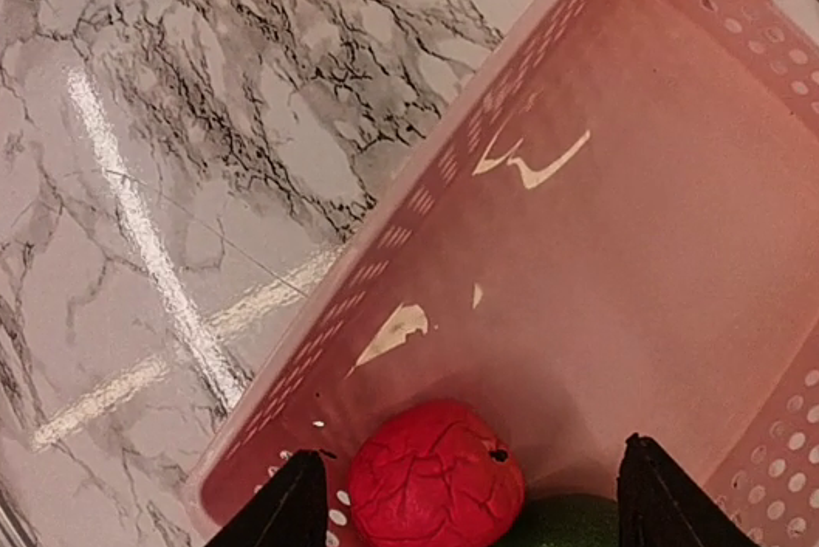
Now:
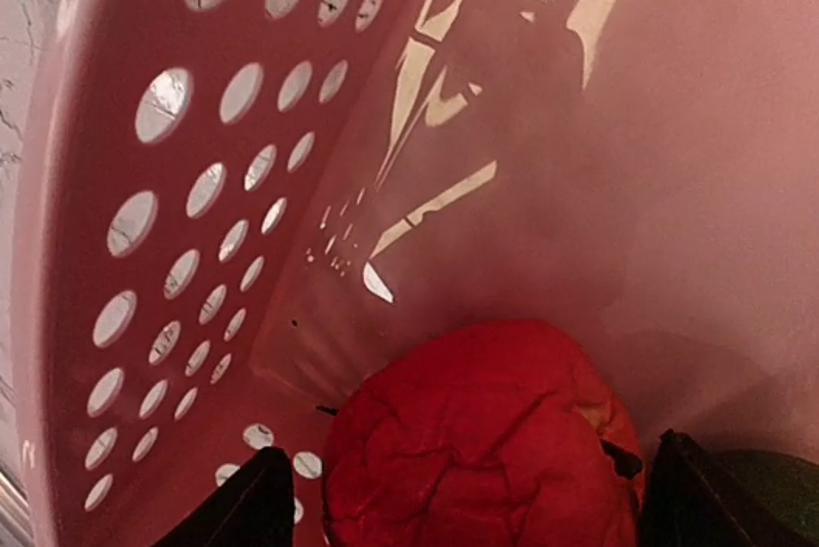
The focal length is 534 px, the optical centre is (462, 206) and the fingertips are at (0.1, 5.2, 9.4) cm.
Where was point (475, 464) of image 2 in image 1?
[426, 457]
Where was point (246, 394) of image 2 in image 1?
[279, 436]
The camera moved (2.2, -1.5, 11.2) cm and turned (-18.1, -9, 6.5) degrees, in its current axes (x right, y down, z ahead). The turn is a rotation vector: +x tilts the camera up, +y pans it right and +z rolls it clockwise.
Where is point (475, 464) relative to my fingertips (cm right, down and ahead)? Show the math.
Same point in image 1: (426, 457)
Lens distortion: too large to triangulate
Depth ≈ 7.8 cm
Right of the camera ≈ 0.2 cm
Down from the camera ≈ 4.1 cm
From the fingertips = (right, down, depth) - fingertips = (0.2, 4.1, 7.8) - (0.1, 5.2, 9.4) = (0.1, -1.1, -1.6) cm
Is that point where the fingertips would close? maybe
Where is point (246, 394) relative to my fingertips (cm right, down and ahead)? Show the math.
Same point in image 1: (279, 436)
Lens distortion: significant, but it mostly cancels in the depth
Without the rotation = (279, 436) rotated by (18.1, 9, -6.5) degrees = (395, 262)
Disparity in x = 395 - 246 = 149 px
Pixels from centre = 395 - 462 = -67 px
Depth = (focal length * move right - pixels from centre * move ahead) / disparity = (534 * 2.2 - (-67) * 11.2) / 149 = (1174.8 - (-750.4)) / 149 = 1925.2 / 149 = 12.9 cm
Right of the camera ≈ -5.8 cm
Down from the camera ≈ 5.0 cm
From the fingertips = (right, down, depth) - fingertips = (-5.8, 5.0, 12.9) - (0.1, 5.2, 9.4) = (-5.9, -0.2, 3.5) cm
Is that point where the fingertips would close? no
